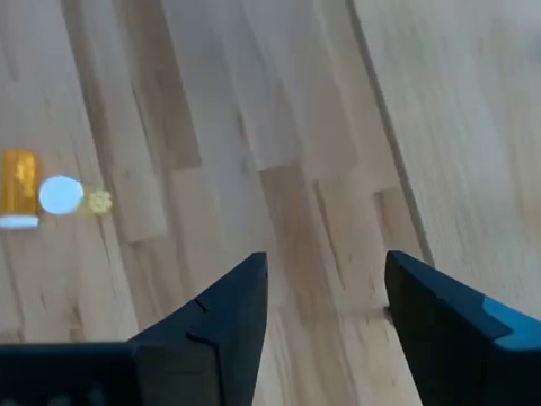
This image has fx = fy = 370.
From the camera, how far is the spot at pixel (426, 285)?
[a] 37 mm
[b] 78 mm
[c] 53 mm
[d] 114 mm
b
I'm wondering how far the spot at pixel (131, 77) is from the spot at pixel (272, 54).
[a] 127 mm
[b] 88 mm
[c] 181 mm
a
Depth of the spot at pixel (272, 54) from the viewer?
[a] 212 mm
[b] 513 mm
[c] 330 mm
c
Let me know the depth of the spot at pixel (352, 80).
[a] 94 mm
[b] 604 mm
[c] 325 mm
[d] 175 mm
c
